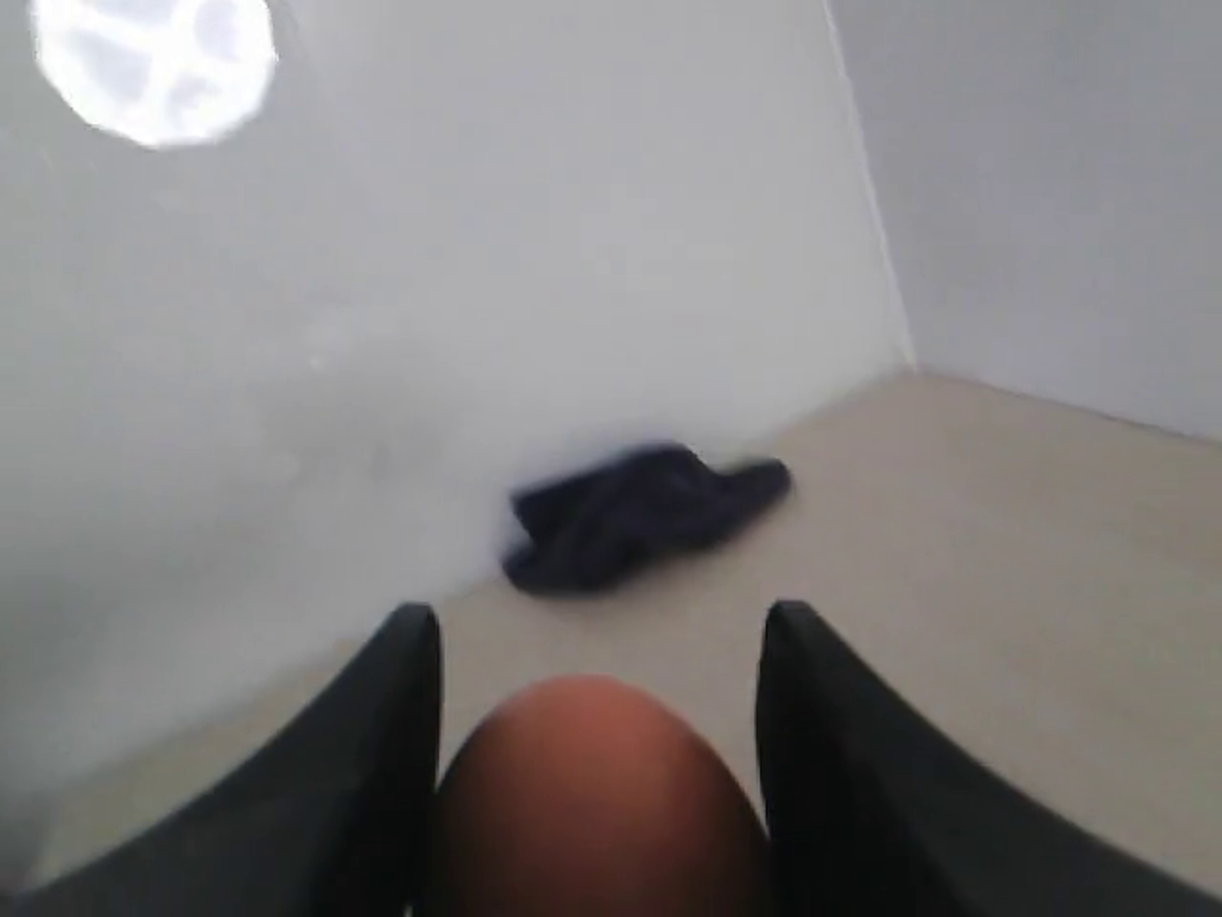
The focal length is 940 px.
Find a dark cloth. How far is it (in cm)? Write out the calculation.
Location: (655, 505)
Endpoints: (504, 562), (780, 462)
Size in pixels = √((780 − 504)² + (562 − 462)²) = 294 px
Physical size ≈ 22.0 cm
Distance = focal length × physical size / size in pixels = 940 × 22.0 / 294 = 70.3 cm
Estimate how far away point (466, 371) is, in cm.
66.2
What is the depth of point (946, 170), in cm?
65.5
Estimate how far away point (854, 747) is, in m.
0.08
